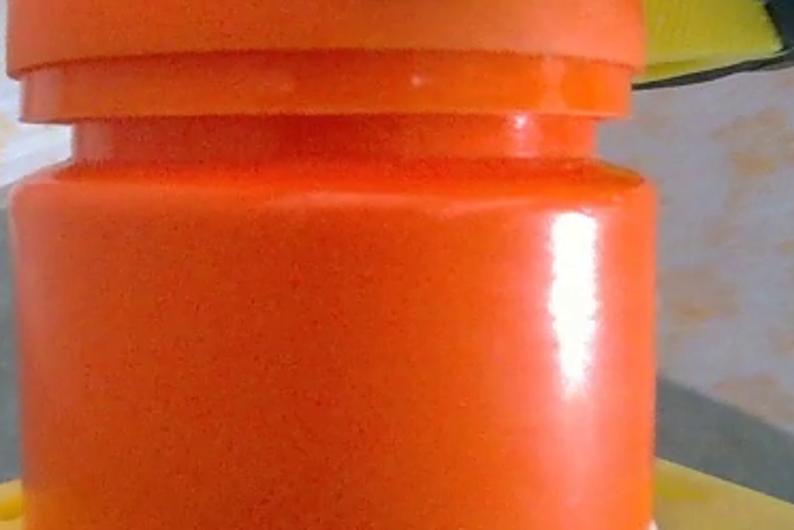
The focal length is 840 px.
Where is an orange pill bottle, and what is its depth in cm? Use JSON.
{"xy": [329, 398], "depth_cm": 5.1}
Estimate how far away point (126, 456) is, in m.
0.05
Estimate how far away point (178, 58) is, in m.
0.06
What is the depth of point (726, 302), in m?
0.62
